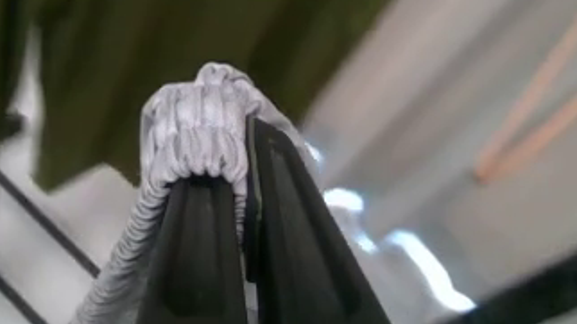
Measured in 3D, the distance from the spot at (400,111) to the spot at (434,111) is 7.2 cm.
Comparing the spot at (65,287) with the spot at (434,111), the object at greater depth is the spot at (434,111).
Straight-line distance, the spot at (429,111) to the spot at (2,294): 86.6 cm.
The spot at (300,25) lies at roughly 59.7 cm from the camera.
